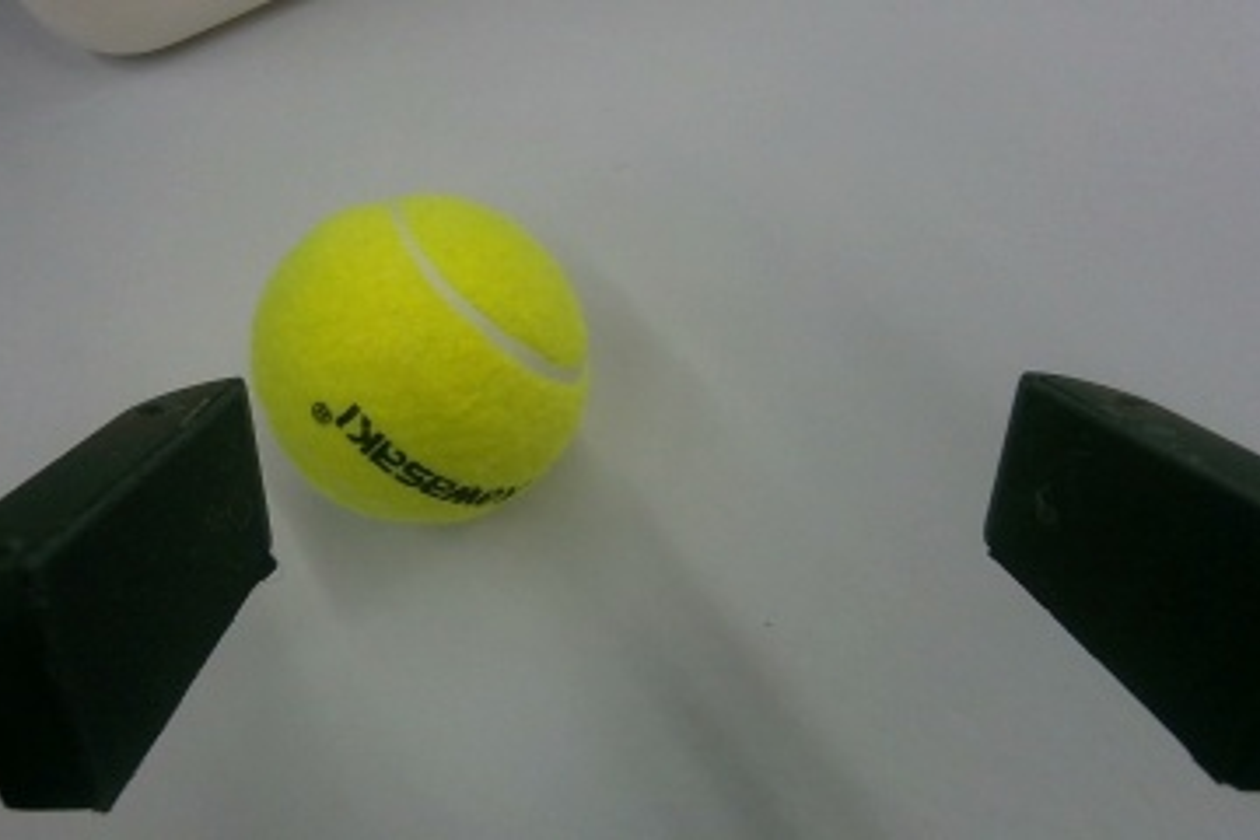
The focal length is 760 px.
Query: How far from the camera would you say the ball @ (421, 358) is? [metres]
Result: 0.126 metres.
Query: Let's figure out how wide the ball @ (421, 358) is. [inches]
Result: 2.4 inches.
